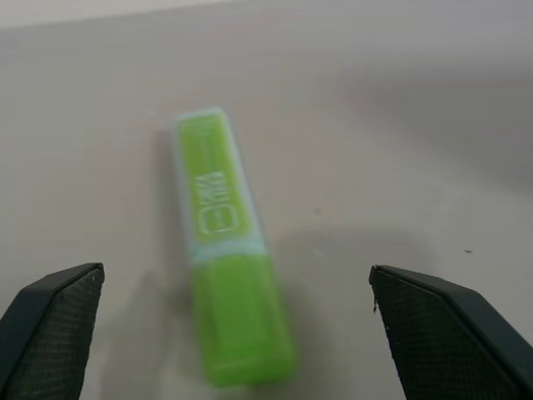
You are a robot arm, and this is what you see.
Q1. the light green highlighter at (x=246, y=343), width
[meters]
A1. ~0.024 m

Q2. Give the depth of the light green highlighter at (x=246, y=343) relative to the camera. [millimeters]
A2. ~105 mm

